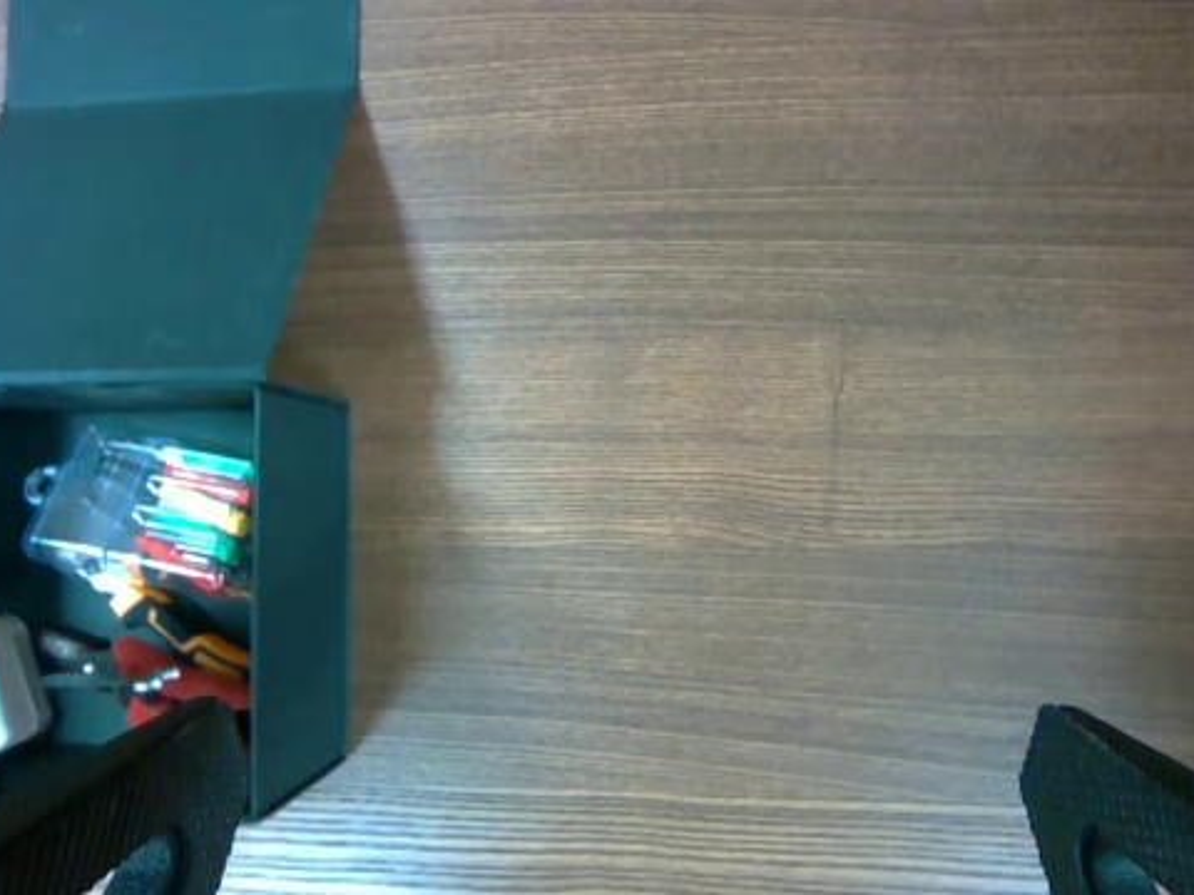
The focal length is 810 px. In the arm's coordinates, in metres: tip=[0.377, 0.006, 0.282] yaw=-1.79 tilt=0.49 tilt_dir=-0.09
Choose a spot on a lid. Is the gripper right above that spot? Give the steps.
Lid: pixel (105, 264)
Where the gripper would land: (681, 555)
Gap right in the picture ≈ -0.264 m
Gap up in the picture ≈ 0.134 m
Picture right, in the arm's axes = (cos(yaw), sin(yaw)) = (cos(-1.79), sin(-1.79)) = (-0.217, -0.976)
Picture up, in the arm's axes = (-sin(yaw), cos(yaw)) = (0.976, -0.217)
Move = gap right · picture right + gap up · picture up = -0.264 · (-0.217, -0.976) + 0.134 · (0.976, -0.217) = (0.188, 0.229) m
Target = tip + move = (0.377, 0.006) + (0.188, 0.229) = (0.565, 0.235) m
Length of the move = √(0.188² + 0.229²) = 0.296 m
Lined up (within 0.02 m)? 0.296 ≥ 0.02, so no
